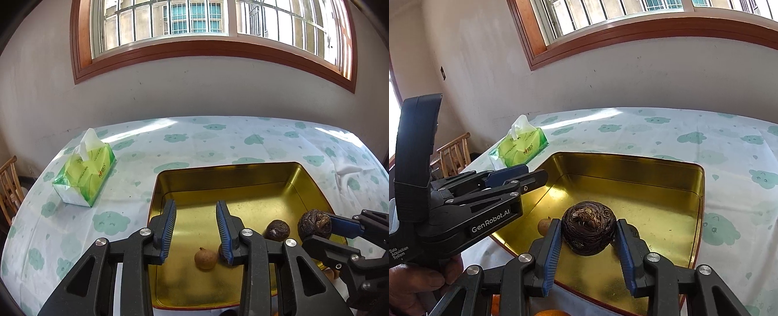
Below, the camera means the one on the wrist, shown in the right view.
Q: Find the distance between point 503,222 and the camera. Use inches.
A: 4.4 in
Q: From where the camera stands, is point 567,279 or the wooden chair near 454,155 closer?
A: point 567,279
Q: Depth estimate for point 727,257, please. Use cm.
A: 11.9 cm
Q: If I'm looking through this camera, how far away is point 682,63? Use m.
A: 0.449 m
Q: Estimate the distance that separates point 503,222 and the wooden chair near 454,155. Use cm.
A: 138.5 cm
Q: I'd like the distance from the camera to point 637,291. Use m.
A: 0.057 m
